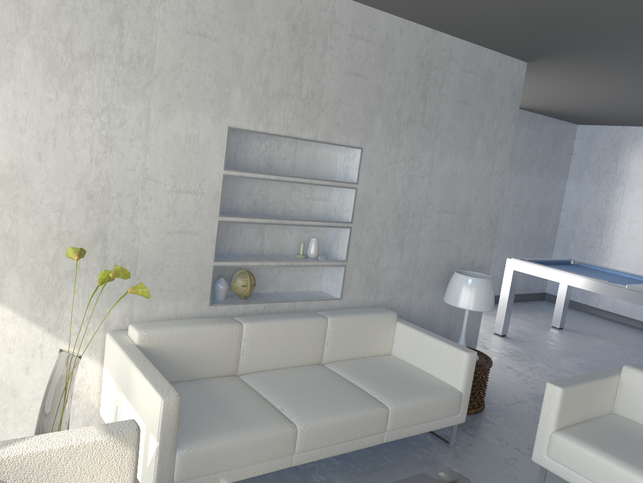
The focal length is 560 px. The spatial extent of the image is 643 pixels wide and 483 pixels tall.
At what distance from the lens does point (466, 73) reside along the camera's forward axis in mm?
3905

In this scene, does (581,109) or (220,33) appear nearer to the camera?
(220,33)

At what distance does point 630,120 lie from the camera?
6596 millimetres

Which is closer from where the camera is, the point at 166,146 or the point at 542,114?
the point at 166,146

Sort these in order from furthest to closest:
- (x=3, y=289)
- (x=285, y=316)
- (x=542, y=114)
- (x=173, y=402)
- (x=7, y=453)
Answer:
(x=542, y=114) → (x=285, y=316) → (x=3, y=289) → (x=173, y=402) → (x=7, y=453)

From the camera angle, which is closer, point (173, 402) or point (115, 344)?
point (173, 402)

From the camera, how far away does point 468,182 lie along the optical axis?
414 centimetres

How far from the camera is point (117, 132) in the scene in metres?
2.64

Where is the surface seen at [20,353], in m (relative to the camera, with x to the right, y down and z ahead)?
(-1.40, 0.52, 2.58)

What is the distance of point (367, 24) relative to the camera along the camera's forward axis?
3.34m

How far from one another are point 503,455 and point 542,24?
2.52 m

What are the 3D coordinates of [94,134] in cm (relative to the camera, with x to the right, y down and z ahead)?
(-105, -50, 258)

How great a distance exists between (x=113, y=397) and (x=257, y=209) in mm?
1340

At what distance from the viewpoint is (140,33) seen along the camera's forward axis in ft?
8.57

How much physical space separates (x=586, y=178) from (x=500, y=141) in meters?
3.99

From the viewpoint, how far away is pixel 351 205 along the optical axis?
3.57 meters

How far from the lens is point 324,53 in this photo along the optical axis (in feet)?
10.5

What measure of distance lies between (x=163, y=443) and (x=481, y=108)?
3146 millimetres

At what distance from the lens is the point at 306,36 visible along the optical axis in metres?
3.12

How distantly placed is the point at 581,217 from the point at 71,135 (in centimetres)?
692

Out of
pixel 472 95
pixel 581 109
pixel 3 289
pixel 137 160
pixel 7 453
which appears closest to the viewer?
pixel 7 453

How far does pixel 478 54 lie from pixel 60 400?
3372mm

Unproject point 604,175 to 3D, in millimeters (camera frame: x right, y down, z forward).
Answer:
(3744, -877, 7369)
